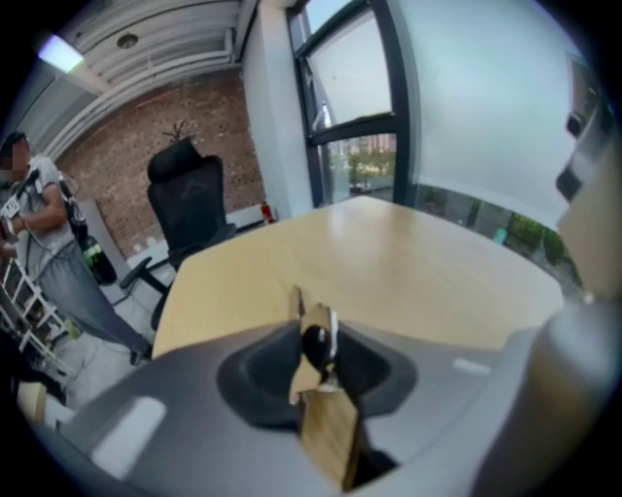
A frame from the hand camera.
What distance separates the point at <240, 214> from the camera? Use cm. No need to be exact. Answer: 222
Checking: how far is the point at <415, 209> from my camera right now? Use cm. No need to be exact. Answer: 72
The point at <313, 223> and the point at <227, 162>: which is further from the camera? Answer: point at <227, 162>
